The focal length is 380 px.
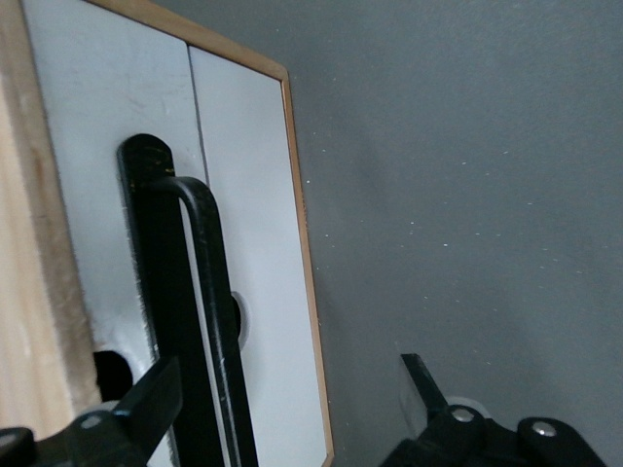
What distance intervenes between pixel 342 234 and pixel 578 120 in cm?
17.7

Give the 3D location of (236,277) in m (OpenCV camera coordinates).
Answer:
(-0.047, 0.024, 0.225)

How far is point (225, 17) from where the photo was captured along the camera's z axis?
1.060 ft

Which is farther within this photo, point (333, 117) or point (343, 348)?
point (343, 348)

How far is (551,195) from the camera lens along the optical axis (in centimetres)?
24.5

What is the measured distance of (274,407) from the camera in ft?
0.85

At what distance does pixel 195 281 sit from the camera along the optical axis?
7.44 inches

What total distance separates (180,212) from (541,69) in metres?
0.23

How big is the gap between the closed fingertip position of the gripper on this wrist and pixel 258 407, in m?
0.09

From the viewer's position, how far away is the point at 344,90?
29.1cm

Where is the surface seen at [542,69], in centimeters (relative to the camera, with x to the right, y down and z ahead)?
(14.4, -10.6, 23.6)

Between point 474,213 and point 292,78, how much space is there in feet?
0.58

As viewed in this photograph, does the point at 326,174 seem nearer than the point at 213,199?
No

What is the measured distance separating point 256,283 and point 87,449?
156mm

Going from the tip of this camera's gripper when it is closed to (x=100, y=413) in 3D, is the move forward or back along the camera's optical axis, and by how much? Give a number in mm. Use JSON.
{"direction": "back", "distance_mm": 54}

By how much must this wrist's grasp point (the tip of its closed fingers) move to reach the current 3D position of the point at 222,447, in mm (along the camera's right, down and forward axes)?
(-36, 43, 24)

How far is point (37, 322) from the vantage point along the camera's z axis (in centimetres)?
13.9

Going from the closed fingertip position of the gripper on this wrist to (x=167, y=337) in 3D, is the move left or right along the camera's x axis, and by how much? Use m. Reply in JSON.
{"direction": "left", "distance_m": 0.058}

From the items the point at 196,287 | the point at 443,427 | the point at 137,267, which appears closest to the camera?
the point at 443,427

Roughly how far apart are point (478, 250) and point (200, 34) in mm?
228

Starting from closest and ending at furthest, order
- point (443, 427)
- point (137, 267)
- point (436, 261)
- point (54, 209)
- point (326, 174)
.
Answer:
point (443, 427), point (54, 209), point (137, 267), point (436, 261), point (326, 174)

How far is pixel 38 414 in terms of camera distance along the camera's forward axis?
0.15m

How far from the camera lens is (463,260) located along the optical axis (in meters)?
0.28

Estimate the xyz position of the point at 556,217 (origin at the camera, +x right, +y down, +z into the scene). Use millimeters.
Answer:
(159, -13, 246)

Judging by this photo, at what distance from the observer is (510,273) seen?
263 millimetres

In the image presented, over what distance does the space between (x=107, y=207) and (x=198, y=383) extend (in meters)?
0.09

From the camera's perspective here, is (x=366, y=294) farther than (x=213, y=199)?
Yes
